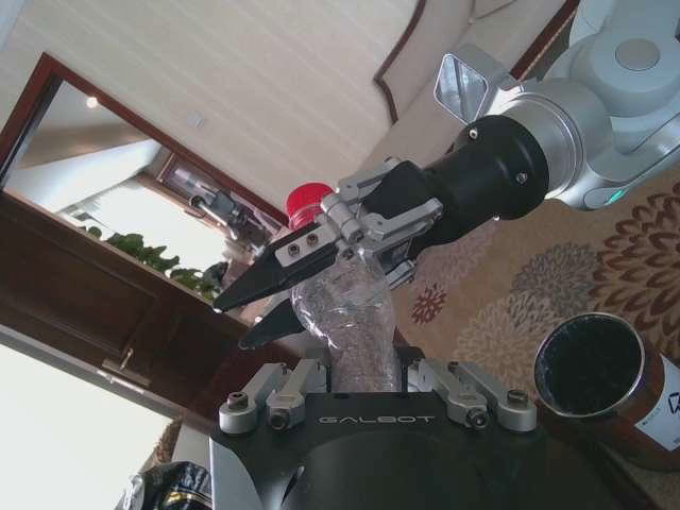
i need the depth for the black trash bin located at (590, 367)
93.8 centimetres.
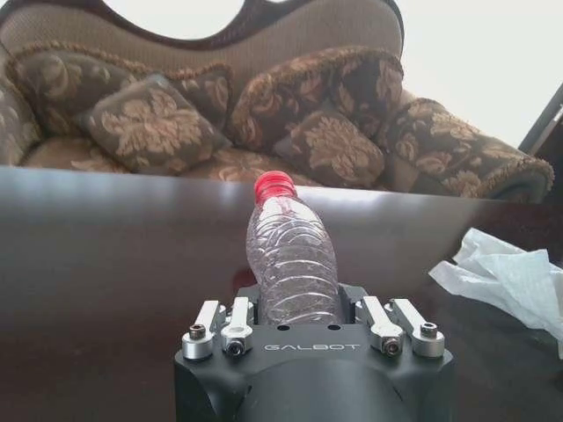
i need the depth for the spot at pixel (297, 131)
131.2 centimetres.
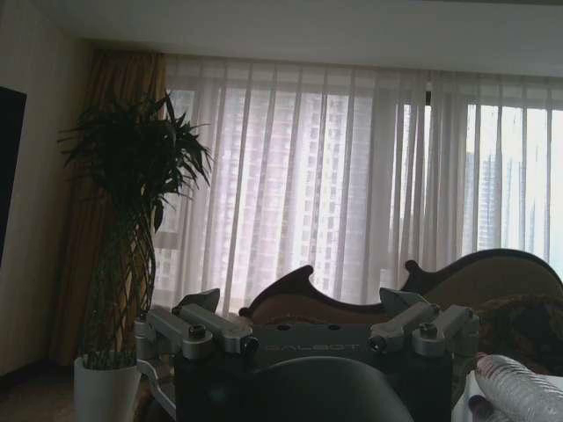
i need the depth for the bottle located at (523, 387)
37.3 centimetres.
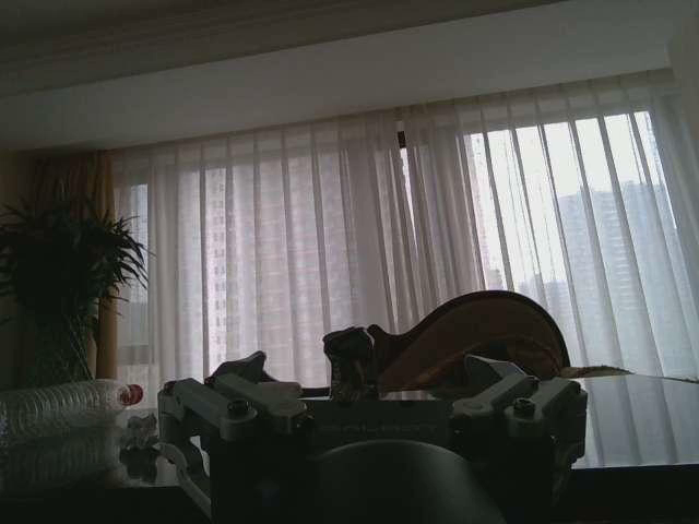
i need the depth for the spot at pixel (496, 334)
178.2 centimetres.
